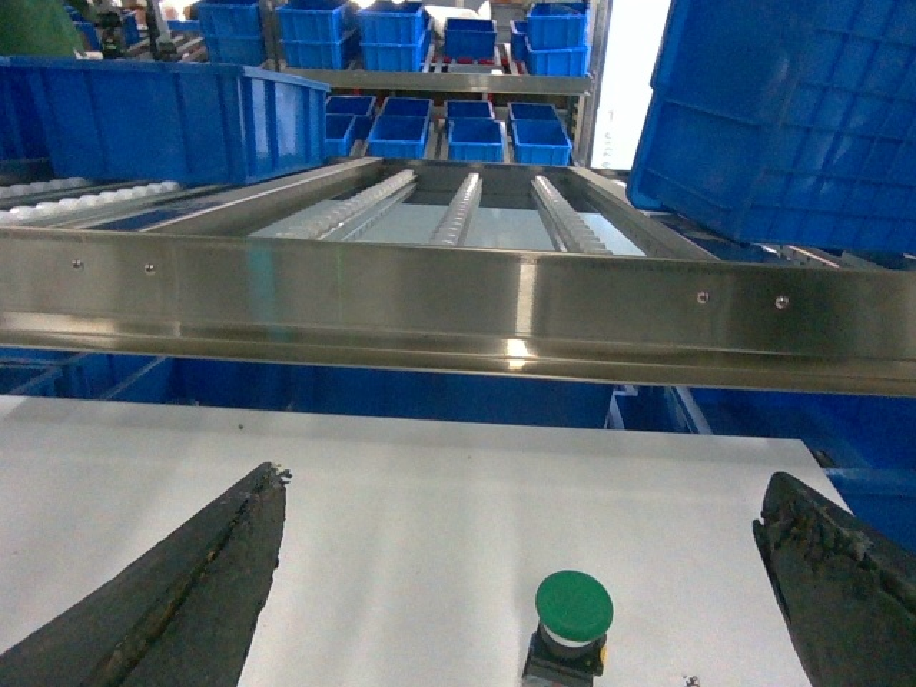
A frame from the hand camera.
> Where is the green button located with respect to the camera? Answer as x, y, z in inches, with axes x right, y down, z forward.
(2.0, 4.8, 11.0)
